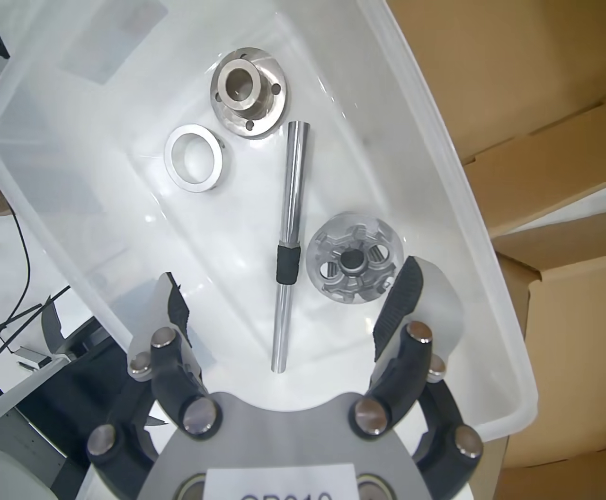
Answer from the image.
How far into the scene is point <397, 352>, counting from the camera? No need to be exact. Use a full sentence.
The depth of point <397, 352> is 73 millimetres.
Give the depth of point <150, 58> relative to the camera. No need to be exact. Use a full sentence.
Point <150, 58> lies at roughly 169 millimetres from the camera.
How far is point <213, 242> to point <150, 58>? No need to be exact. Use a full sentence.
The segment joining point <213, 242> and point <150, 58> has a length of 158 millimetres.
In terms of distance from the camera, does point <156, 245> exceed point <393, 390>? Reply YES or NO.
YES.
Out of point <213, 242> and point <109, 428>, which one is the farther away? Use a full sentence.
Comparing point <213, 242> with point <109, 428>, the object at greater depth is point <213, 242>.
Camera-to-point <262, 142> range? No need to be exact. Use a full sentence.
Point <262, 142> sits 178 millimetres from the camera.
